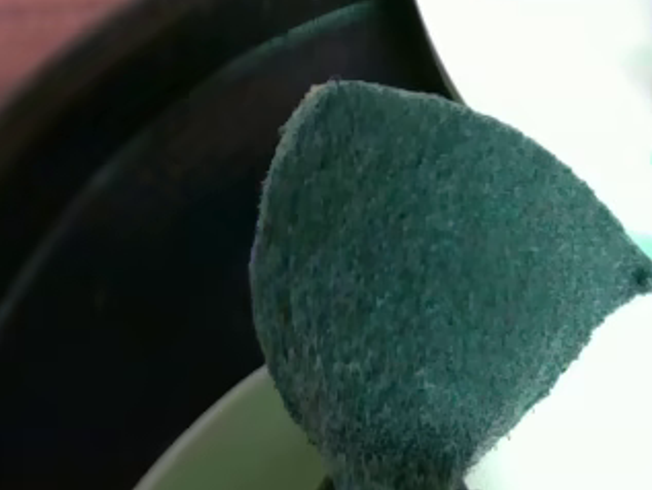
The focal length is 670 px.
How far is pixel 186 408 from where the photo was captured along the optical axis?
0.438 ft

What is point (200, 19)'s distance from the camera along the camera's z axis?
0.534ft

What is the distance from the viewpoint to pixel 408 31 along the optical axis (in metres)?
0.18

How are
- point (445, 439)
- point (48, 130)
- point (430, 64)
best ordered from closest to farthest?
point (445, 439)
point (48, 130)
point (430, 64)

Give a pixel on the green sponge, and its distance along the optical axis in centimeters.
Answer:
(428,313), 7.7 centimeters

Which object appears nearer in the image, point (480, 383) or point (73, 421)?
point (480, 383)

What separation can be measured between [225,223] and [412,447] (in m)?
0.09

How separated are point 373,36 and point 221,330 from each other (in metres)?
0.09

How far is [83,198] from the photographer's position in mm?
150

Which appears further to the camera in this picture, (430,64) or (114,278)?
(430,64)

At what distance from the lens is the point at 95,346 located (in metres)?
0.14

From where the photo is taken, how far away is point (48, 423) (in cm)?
13.0

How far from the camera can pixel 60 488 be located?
4.95 inches

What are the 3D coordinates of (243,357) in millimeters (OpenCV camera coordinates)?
(-17, 23, 139)

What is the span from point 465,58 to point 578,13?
0.04 metres

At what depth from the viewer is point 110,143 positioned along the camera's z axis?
6.07 inches

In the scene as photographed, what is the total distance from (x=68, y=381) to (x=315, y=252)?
0.08 meters

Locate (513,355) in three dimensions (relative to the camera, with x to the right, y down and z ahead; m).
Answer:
(0.022, 0.013, 0.076)
